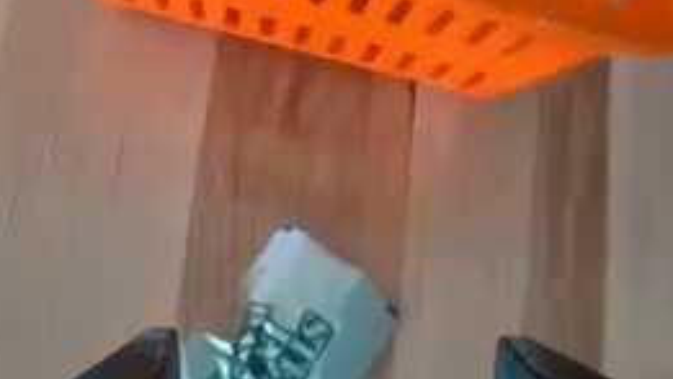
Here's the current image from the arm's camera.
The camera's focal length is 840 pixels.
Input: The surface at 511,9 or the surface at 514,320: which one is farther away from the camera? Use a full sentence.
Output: Between the surface at 511,9 and the surface at 514,320, the one lying at greater depth is the surface at 514,320.
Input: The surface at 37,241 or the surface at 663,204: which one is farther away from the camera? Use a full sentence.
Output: Between the surface at 37,241 and the surface at 663,204, the one lying at greater depth is the surface at 663,204.
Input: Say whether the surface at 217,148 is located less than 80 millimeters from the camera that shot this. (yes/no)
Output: No.
